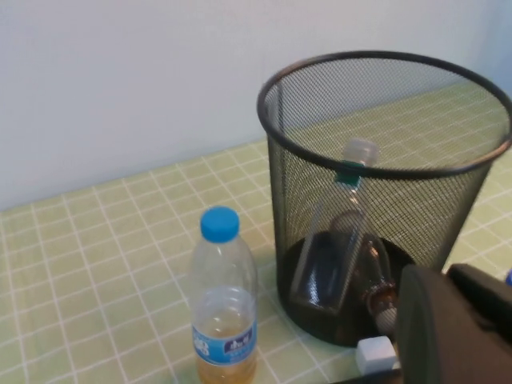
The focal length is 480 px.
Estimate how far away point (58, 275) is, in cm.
66.0
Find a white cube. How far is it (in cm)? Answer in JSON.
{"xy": [376, 356], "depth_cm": 50.3}
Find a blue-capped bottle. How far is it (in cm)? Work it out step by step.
Location: (222, 276)
Opposite edges: (190, 295), (256, 295)
Span in pixels = 256 − 190 = 66 px
Physical span ≈ 6.1 cm
Depth = focal length × physical span / span in pixels = 480 × 6.1 / 66 = 44.4 cm
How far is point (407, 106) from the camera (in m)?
0.78
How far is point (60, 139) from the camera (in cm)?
74.7
